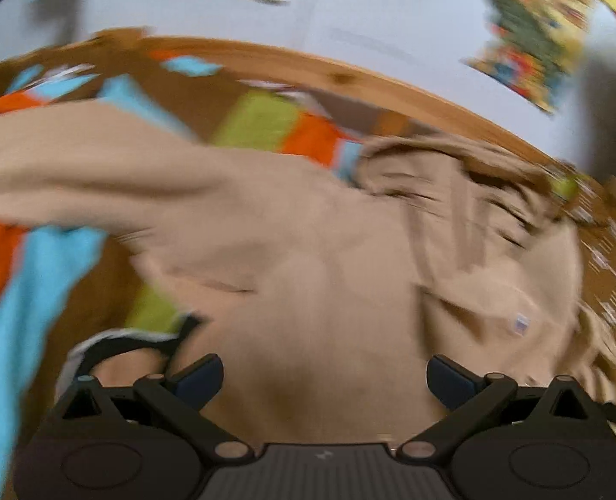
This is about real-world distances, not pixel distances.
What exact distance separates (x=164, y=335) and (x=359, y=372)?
0.164m

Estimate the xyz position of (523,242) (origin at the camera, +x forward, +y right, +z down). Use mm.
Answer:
(396, 318, -18)

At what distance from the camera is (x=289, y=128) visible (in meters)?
0.423

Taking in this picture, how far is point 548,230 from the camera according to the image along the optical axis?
0.407 meters

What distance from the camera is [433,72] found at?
19.87 inches

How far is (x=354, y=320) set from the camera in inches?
11.16

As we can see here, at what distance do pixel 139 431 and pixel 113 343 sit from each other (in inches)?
7.19

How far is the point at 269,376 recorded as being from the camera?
21.9 centimetres

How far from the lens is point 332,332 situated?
265 millimetres

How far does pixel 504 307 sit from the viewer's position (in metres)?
0.335

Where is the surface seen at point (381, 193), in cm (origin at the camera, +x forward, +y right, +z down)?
(41.4, 9.7, -7.7)

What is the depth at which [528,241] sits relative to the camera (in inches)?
15.65

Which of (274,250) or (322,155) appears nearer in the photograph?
(274,250)

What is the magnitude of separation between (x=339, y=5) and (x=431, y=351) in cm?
57.3

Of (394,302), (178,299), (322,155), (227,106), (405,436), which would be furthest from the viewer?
(322,155)

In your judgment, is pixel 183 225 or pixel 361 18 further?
pixel 361 18

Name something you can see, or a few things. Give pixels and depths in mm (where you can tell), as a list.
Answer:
- hood [451, 162]: 417 mm
- tan jacket [322, 283]: 289 mm
- striped blanket [42, 283]

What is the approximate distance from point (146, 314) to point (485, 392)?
0.246 meters
